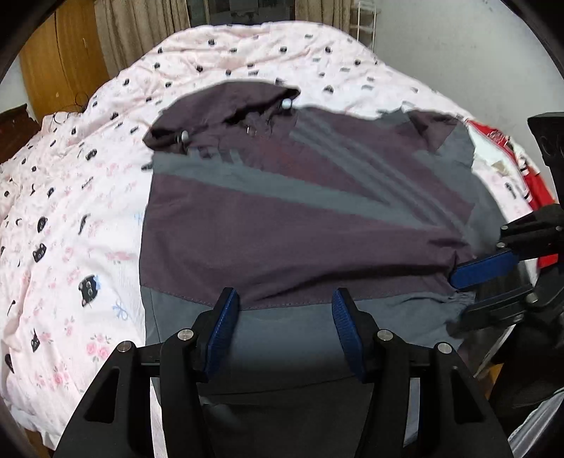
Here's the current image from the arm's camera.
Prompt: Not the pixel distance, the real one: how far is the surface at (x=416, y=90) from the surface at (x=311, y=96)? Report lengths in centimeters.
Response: That's roughly 37.0 centimeters.

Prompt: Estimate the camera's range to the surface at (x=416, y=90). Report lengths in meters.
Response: The depth is 0.419 meters.

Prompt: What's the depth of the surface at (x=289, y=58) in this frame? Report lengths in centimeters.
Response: Close to 54.0 centimeters.

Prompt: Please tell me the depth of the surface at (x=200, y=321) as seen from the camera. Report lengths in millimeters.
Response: About 83 millimeters.

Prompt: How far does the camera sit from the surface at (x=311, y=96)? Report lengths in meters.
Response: The depth is 0.339 meters.

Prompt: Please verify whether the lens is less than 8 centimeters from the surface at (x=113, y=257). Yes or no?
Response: no

